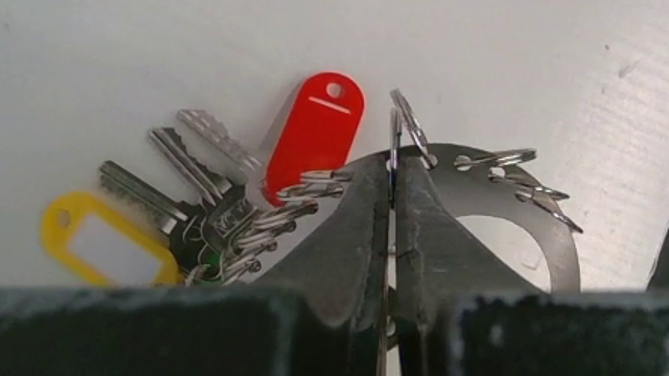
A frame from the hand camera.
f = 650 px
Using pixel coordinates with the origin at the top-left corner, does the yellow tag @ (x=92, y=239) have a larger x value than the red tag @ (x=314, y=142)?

No

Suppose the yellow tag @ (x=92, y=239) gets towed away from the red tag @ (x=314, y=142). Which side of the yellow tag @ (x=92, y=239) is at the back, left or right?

Right

